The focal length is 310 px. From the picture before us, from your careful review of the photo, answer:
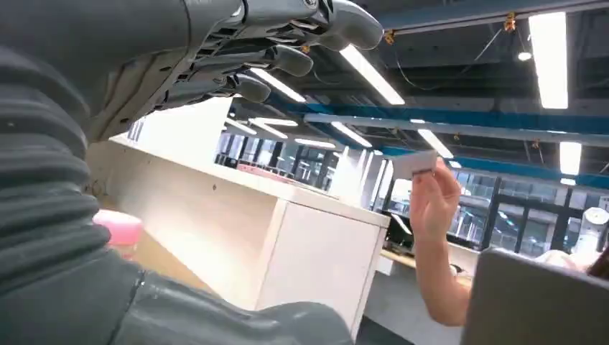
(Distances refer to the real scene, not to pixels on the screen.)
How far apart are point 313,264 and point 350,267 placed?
0.072 metres

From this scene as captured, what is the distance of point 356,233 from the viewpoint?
402 millimetres

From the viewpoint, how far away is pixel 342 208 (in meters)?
0.375

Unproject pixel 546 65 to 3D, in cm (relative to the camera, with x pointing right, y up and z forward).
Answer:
(138.7, 63.6, 178.4)

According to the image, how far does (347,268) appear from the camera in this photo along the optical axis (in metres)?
0.400

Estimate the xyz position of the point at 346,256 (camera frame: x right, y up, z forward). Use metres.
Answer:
(0.047, -0.105, 0.394)

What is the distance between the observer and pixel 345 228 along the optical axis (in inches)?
15.20

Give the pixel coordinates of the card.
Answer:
[415,164]

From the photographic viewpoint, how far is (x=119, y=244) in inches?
15.10

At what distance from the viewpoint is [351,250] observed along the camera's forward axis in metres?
0.401

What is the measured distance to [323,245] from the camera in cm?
36.2

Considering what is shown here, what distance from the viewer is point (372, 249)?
1.425 feet
